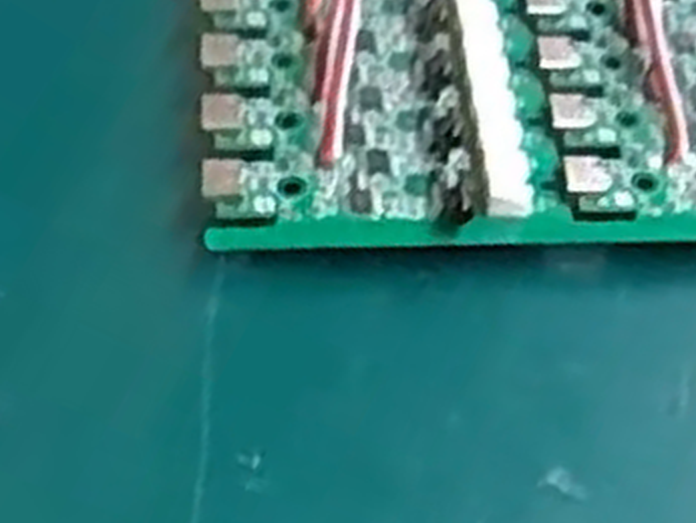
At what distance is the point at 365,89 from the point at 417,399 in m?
0.066

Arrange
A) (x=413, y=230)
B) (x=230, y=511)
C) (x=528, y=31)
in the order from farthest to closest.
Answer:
(x=528, y=31) → (x=413, y=230) → (x=230, y=511)

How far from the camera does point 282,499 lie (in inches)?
8.86

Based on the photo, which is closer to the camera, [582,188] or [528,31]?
[582,188]

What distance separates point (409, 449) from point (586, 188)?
0.060 m

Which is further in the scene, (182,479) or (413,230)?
(413,230)

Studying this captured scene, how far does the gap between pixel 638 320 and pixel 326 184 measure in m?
0.059

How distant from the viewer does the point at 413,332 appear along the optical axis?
0.248m

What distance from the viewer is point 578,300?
0.252 m

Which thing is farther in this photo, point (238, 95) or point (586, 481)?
point (238, 95)

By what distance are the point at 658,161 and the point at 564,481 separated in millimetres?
67

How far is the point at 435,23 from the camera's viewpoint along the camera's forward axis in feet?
0.926

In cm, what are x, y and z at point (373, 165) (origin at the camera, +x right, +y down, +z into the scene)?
(0.4, -1.7, 26.1)

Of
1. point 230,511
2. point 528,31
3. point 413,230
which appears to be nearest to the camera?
point 230,511

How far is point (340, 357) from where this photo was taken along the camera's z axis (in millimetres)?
246

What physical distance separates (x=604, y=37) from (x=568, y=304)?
6.3 cm

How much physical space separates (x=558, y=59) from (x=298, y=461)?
0.320 feet

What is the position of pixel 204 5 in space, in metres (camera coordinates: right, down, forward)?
(-0.028, -0.050, 0.287)

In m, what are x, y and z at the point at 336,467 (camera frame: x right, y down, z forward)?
(-0.002, 0.032, 0.229)

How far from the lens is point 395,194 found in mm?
258

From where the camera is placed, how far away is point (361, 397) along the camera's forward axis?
24.0cm

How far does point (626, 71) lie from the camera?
27.9cm

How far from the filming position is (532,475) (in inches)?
8.93
